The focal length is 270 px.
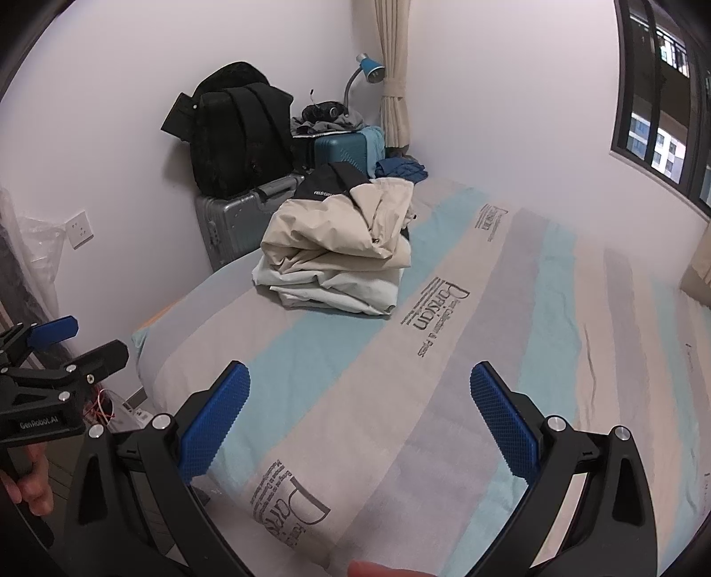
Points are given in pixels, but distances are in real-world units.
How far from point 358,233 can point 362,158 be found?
68.8 cm

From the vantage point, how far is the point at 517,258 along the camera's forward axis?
578 mm

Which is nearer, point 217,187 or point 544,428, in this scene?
point 544,428

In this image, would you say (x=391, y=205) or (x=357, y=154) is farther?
(x=357, y=154)

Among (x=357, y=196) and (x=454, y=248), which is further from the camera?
(x=454, y=248)

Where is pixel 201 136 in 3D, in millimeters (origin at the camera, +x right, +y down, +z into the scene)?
(-384, -379, 509)

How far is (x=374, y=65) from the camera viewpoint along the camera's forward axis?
0.765 m

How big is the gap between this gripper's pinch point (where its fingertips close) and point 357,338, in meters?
0.263

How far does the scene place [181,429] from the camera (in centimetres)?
6.4

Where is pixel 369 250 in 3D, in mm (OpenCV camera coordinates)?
(13, -57, 369)

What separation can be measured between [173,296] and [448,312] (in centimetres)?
89.4

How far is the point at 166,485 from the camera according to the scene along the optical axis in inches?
1.66

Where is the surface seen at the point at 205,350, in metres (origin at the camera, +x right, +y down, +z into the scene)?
(-0.226, 0.085, 0.355)

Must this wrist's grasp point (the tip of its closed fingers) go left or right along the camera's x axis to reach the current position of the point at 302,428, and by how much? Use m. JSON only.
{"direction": "left", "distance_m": 0.065}

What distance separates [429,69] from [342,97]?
0.418 meters

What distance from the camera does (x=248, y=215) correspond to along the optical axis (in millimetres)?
685

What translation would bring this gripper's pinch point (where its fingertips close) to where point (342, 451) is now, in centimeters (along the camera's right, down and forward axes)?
(-1.9, 13.4, 13.3)

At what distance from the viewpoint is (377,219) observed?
0.398m

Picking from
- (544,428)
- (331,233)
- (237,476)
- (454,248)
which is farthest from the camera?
(454,248)

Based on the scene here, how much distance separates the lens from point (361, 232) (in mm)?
367

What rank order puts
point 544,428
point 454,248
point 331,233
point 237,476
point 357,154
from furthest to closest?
point 357,154
point 454,248
point 331,233
point 237,476
point 544,428

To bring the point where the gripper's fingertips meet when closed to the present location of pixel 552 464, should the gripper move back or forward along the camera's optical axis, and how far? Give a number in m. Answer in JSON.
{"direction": "back", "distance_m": 0.078}

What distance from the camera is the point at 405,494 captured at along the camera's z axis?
0.730 ft

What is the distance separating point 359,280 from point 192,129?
0.582 metres

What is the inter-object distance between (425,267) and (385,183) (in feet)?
0.601

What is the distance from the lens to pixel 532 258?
1.898 feet

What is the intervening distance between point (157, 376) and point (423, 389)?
1.232ft
